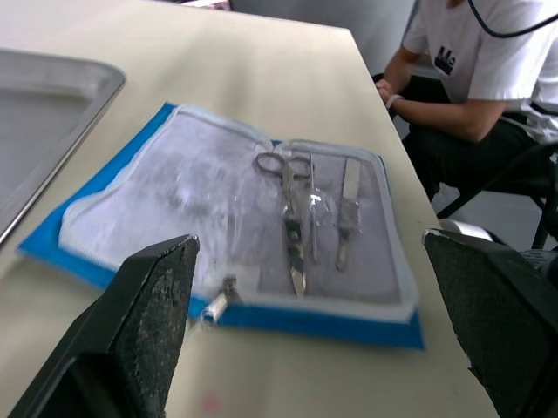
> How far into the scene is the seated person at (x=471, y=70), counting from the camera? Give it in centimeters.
85.6
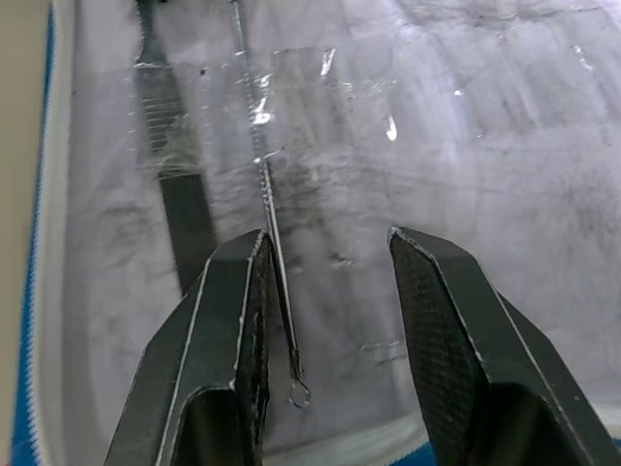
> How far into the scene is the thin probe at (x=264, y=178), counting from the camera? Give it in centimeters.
11.0
